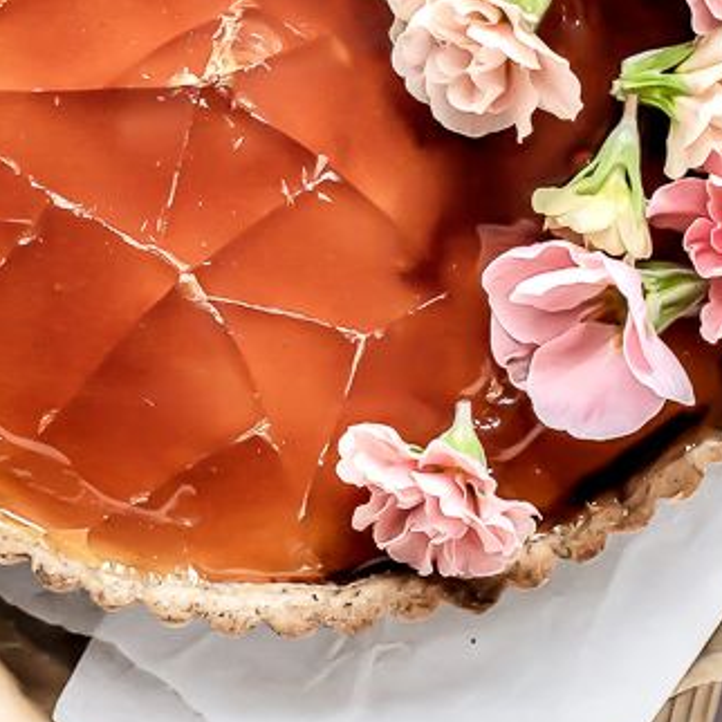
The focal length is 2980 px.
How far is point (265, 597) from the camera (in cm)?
58.6
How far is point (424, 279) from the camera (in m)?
0.575
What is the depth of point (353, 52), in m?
0.573
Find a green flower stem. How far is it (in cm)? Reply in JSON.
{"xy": [604, 193], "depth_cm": 56.2}
